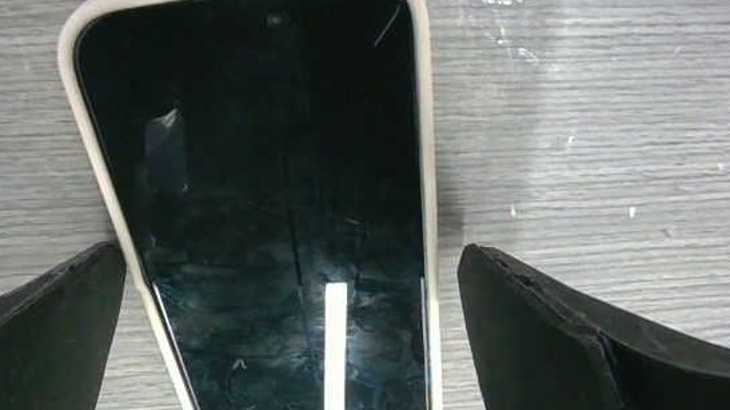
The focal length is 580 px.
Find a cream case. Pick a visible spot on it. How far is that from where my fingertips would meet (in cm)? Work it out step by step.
Where the fingertips would meet: at (298, 261), depth ≈ 14.9 cm
Cream case: at (260, 202), depth ≈ 13.6 cm
Ahead = object depth - fingertip depth = 13.6 - 14.9 = -1.3 cm
Right of the fingertips ≈ -0.9 cm
Down from the fingertips ≈ -1.5 cm
Straight-line distance = sqrt(ahead^2 + right^2 + down^2) = sqrt((-1.3)^2 + (-0.9)^2 + (-1.5)^2) = 2.2 cm
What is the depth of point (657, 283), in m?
0.173
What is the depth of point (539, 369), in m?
0.103
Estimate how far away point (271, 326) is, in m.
0.154
